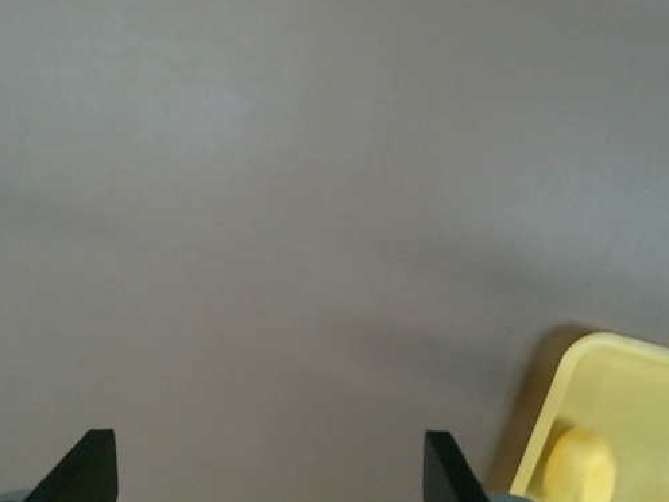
Judging by eye, the spot at (507,436) is 53.2 cm from the camera.
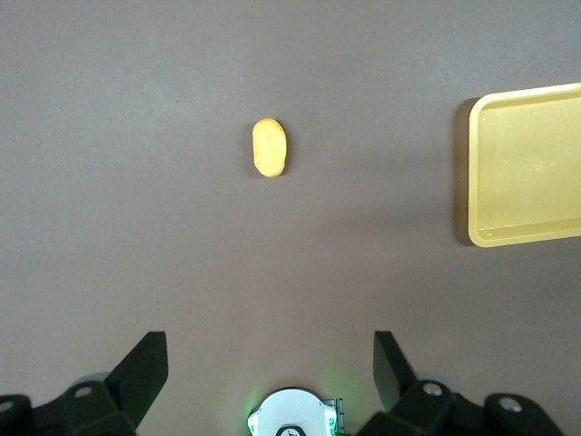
Judging by eye, the spot at (77,311) is 67.7 cm from the camera.
